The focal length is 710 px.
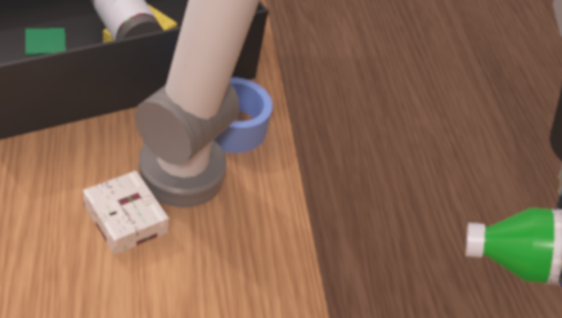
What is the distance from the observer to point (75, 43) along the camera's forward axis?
1060 mm

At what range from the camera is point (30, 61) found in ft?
2.77

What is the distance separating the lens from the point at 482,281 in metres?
1.77

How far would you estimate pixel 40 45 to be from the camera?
1037mm

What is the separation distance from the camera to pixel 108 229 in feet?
2.64

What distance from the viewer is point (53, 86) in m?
0.89

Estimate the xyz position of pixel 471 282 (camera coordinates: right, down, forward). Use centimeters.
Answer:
(45.6, 30.0, 176.4)

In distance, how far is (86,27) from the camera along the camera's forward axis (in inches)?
42.86

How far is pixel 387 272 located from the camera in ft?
5.71

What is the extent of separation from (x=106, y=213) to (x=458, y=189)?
4.385ft

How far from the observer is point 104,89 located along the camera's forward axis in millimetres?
939

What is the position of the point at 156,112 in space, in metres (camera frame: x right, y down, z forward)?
(-0.141, -0.052, 0.795)

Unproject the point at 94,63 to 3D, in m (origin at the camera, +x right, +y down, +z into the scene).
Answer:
(-0.238, -0.122, 0.900)
